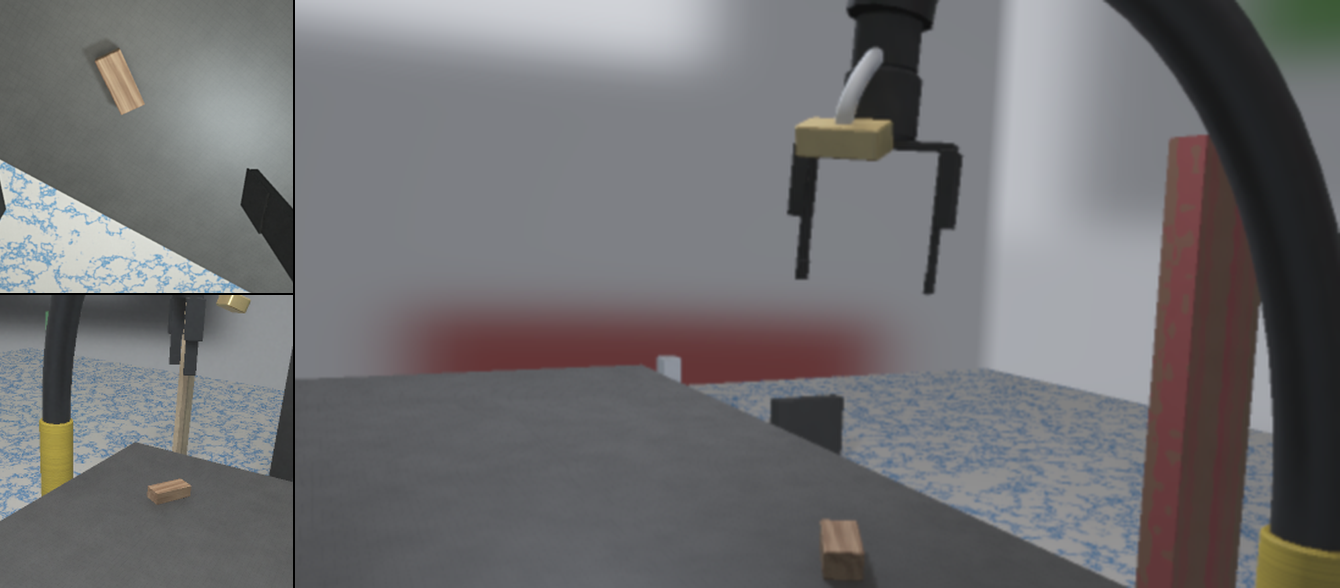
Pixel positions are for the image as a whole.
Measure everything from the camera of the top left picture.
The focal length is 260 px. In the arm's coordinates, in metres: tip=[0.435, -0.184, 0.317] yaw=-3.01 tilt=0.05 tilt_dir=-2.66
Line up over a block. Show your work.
Block: pixel (119, 81)
Going straight down, the gripper lands at: (113, 81)
Offset right in the image ≈ 0.009 m
Offset up in the image ≈ -0.001 m
Image right, in the arm's axes = (cos(yaw), sin(yaw)) = (cos(-3.01), sin(-3.01)) = (-0.991, -0.131)
Image up, in the arm's axes = (-sin(yaw), cos(yaw)) = (0.131, -0.991)
Move = offset right · image right + offset up · image up = 0.009 · (-0.991, -0.131) + (-0.001) · (0.131, -0.991) = (-0.009, 0.000) m
Target = tip + move = (0.435, -0.184) + (-0.009, 0.000) = (0.426, -0.184) m
Length of the move = √((-0.009)² + 0.000²) = 0.009 m
Lined up already (within 0.02 m)? 0.009 < 0.02, so yes
